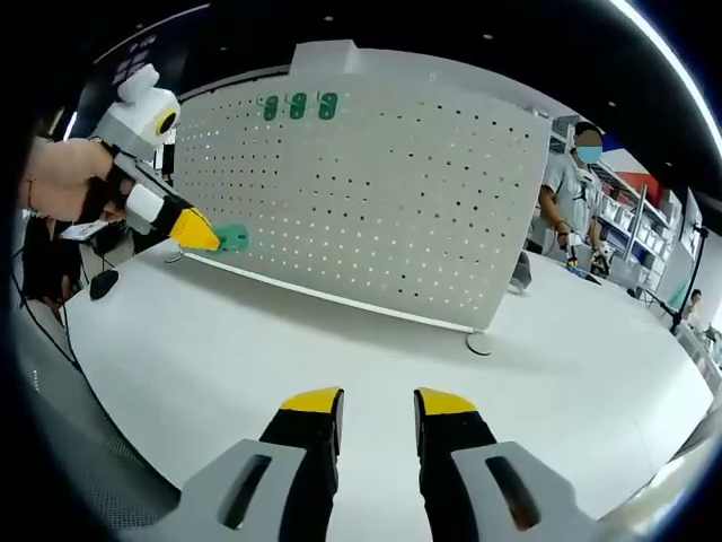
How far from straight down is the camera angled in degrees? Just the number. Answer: 64
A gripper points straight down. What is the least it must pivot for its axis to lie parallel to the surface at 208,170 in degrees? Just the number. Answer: 0
